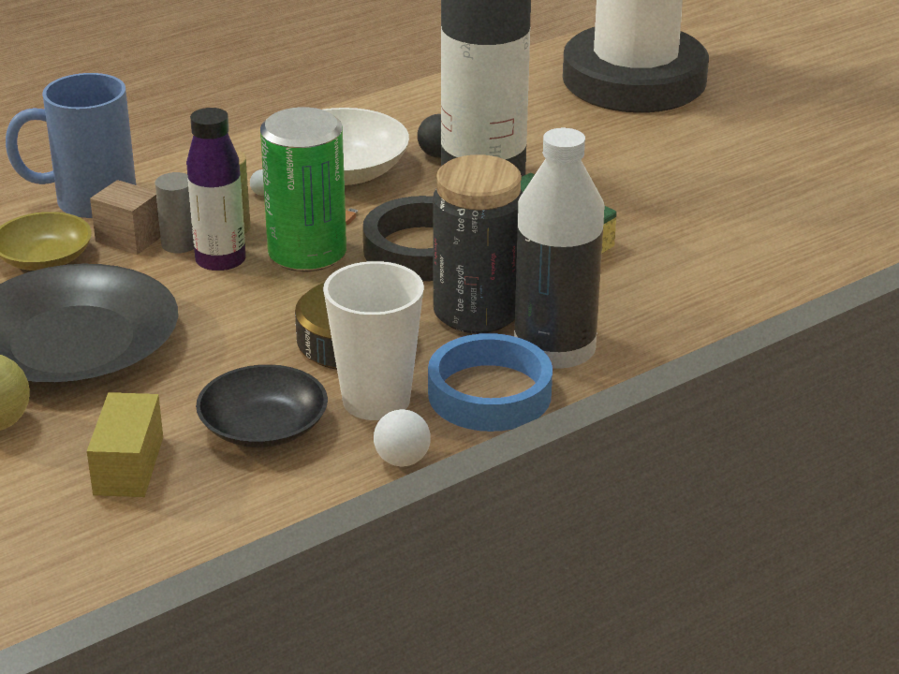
### please estimate depth for the point at x=61, y=324
[cm]
138cm

### Does the bowl at x=43, y=240 lie beyond 300cm of the camera?
No

### The mug at x=80, y=139 is how far from the can at x=303, y=188? [cm]
22cm

### Estimate depth: the point at x=159, y=131. [cm]
368cm

### Depth reading at the point at x=229, y=252? [cm]
145cm

### The can at x=303, y=188 — depth? [cm]
140cm

